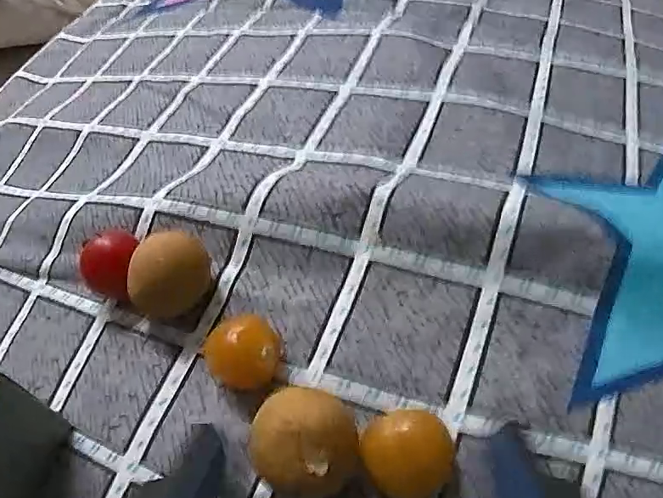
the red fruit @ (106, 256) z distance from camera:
153 mm.
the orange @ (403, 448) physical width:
20 mm.
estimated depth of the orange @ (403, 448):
112 mm.
